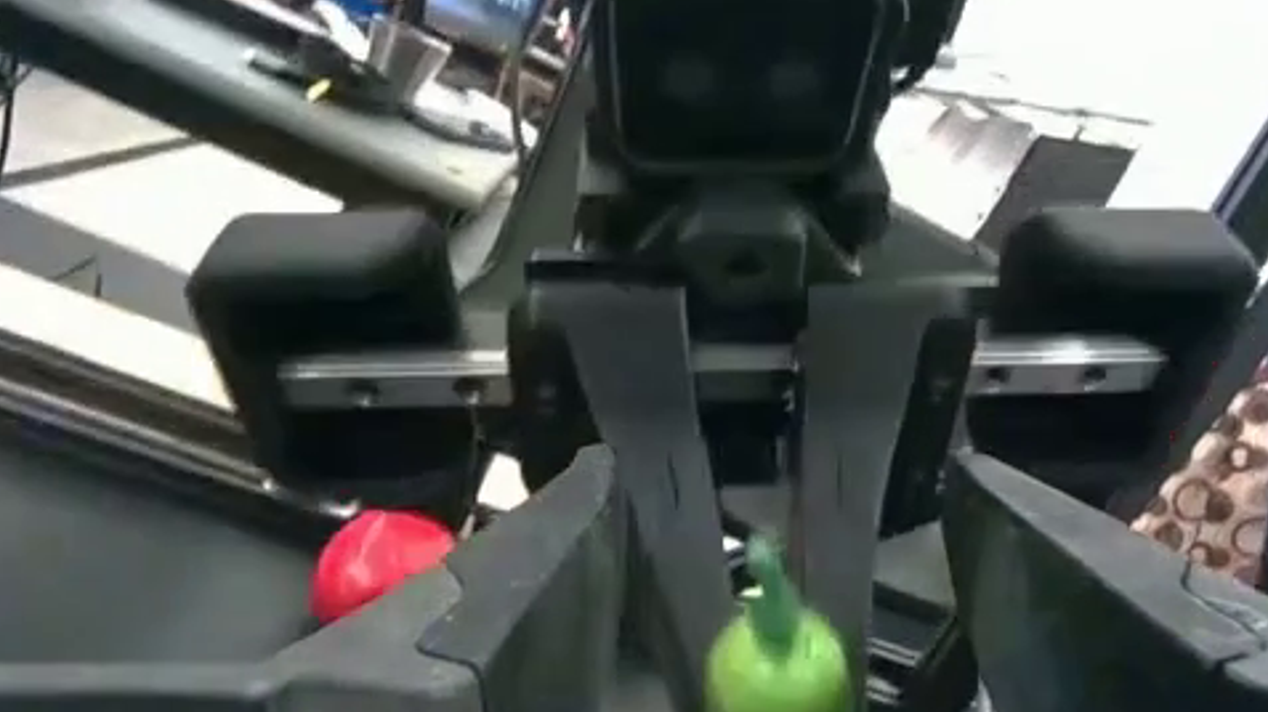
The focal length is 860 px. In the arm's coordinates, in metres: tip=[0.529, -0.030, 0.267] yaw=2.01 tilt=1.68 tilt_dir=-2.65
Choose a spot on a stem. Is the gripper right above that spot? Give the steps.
Stem: at (774, 609)
Going straight down, the gripper lands at: (704, 638)
Gap right in the picture ≈ 0.002 m
Gap up in the picture ≈ -0.015 m (measured parallel to the ground, though from here the point appears above the landing spot)
Picture right, in the arm's axes = (cos(yaw), sin(yaw)) = (cos(2.01), sin(2.01)) = (-0.425, 0.905)
Picture up, in the arm's axes = (-sin(yaw), cos(yaw)) = (-0.905, -0.425)
Move = gap right · picture right + gap up · picture up = 0.002 · (-0.425, 0.905) + (-0.015) · (-0.905, -0.425) = (0.013, 0.008) m
New position = tip + move = (0.529, -0.030) + (0.013, 0.008) = (0.542, -0.022) m
Length of the move = √(0.013² + 0.008²) = 0.015 m
Lined up (within 0.02 m)? 0.015 < 0.02, so yes
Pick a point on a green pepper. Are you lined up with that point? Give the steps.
Green pepper: at (782, 705)
Going straight down, the gripper lands at: (704, 638)
Gap right in the picture ≈ 0.006 m
Gap up in the picture ≈ -0.020 m
Picture right, in the arm's axes = (cos(yaw), sin(yaw)) = (cos(2.01), sin(2.01)) = (-0.425, 0.905)
Picture up, in the arm's axes = (-sin(yaw), cos(yaw)) = (-0.905, -0.425)
Move = gap right · picture right + gap up · picture up = 0.006 · (-0.425, 0.905) + (-0.020) · (-0.905, -0.425) = (0.016, 0.014) m
New position = tip + move = (0.529, -0.030) + (0.016, 0.014) = (0.545, -0.016) m
Length of the move = √(0.016² + 0.014²) = 0.021 m
Lined up (within 0.02 m)? 0.021 ≥ 0.02, so no
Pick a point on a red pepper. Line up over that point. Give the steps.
Red pepper: at (386, 545)
Going straight down, the gripper lands at: (704, 638)
Gap right in the picture ≈ -0.081 m
Gap up in the picture ≈ 0.271 m
Picture right, in the arm's axes = (cos(yaw), sin(yaw)) = (cos(2.01), sin(2.01)) = (-0.425, 0.905)
Picture up, in the arm's axes = (-sin(yaw), cos(yaw)) = (-0.905, -0.425)
Move = gap right · picture right + gap up · picture up = -0.081 · (-0.425, 0.905) + 0.271 · (-0.905, -0.425) = (-0.211, -0.188) m
New position = tip + move = (0.529, -0.030) + (-0.211, -0.188) = (0.318, -0.218) m
Length of the move = √((-0.211)² + (-0.188)²) = 0.283 m
Lined up before the move (within 0.02 m)? 0.283 ≥ 0.02, so no
